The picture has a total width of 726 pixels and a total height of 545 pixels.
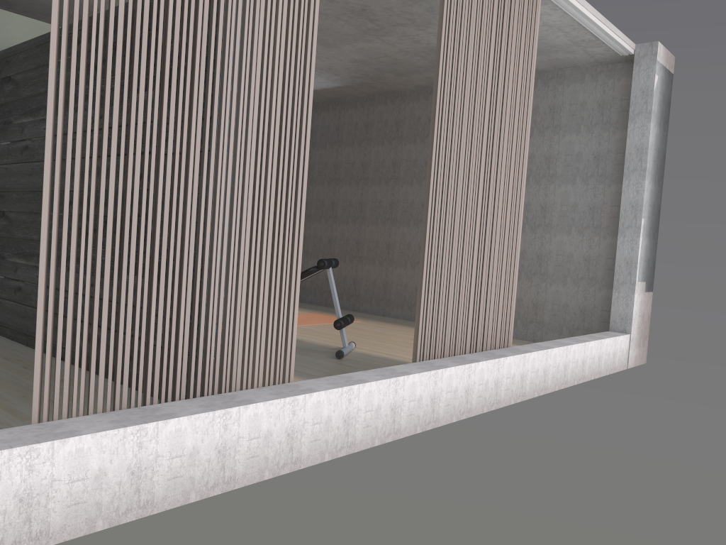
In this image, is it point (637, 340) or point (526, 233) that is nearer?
point (637, 340)

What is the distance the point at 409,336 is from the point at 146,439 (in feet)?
14.5

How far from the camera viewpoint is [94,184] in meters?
2.04

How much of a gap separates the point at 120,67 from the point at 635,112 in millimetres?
4789

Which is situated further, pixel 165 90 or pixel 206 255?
pixel 206 255

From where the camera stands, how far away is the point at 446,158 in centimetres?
354

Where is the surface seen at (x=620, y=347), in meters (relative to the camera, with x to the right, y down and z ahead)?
(2.20, 0.64, 5.38)

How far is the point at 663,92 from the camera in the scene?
5.65 meters

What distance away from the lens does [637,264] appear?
552cm

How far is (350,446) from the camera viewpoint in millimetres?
2800

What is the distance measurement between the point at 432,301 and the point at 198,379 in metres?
1.55

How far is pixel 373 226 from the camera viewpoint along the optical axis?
7923 mm

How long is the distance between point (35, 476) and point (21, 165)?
11.1ft

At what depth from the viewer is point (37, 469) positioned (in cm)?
178

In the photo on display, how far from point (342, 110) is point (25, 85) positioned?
446 centimetres

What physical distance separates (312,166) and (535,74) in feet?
10.9

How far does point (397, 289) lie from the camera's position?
25.1 feet

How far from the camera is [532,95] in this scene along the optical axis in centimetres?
424

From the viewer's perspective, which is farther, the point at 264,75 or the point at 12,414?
the point at 12,414

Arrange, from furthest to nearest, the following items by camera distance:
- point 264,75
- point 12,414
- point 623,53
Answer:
point 623,53 > point 12,414 > point 264,75

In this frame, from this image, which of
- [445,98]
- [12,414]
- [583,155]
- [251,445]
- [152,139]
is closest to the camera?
[152,139]

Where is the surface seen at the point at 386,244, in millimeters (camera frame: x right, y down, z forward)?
(286, -347, 7792)

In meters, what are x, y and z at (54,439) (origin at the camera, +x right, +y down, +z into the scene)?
(-0.89, 0.48, 1.81)
